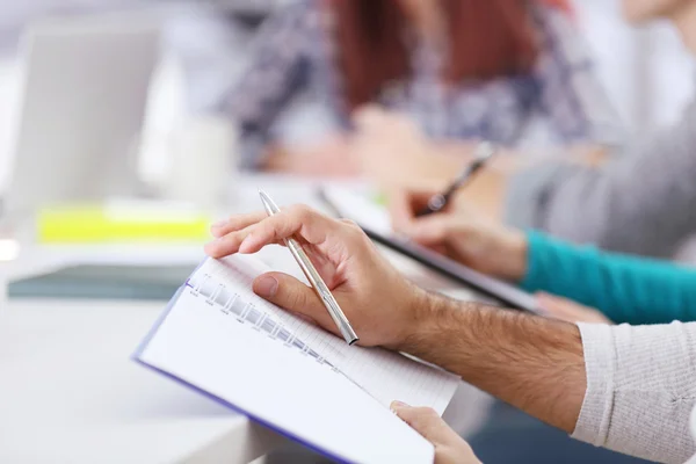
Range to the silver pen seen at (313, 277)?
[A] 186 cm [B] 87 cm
[B]
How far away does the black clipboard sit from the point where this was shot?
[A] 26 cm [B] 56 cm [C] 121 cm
[C]
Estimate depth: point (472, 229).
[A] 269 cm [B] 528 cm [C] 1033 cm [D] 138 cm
[D]
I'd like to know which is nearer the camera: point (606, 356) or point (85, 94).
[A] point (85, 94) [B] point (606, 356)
[B]
